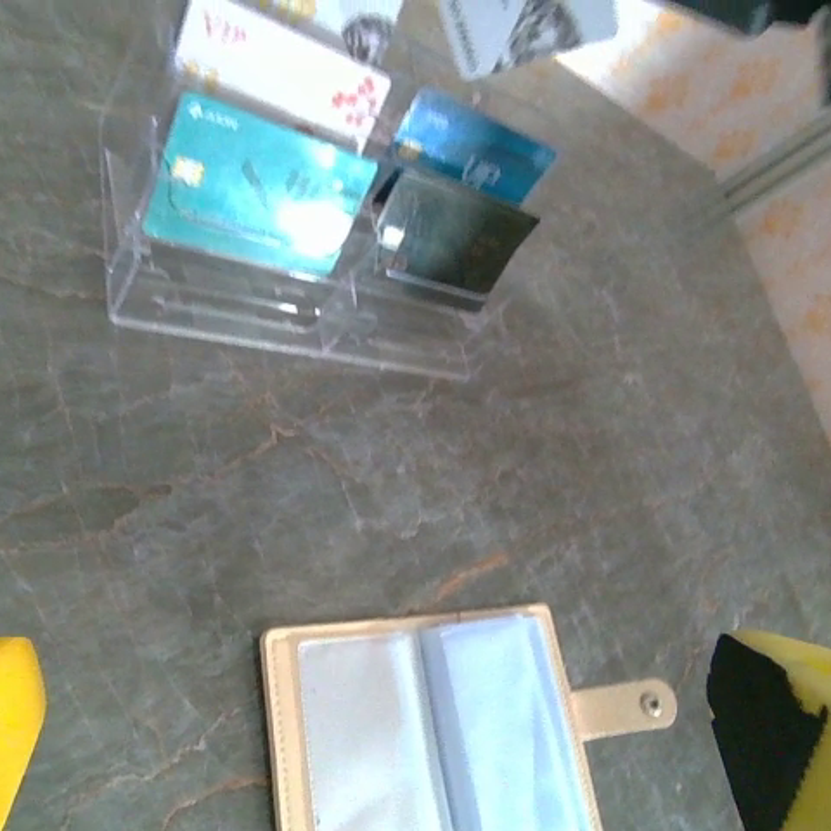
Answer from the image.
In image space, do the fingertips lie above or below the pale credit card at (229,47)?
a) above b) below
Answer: b
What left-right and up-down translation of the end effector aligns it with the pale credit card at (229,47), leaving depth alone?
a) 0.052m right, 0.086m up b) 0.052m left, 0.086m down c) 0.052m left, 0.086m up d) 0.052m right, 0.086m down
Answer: c
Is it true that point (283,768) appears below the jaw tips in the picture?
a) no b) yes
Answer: b
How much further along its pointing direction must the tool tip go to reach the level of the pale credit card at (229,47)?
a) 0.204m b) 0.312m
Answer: a
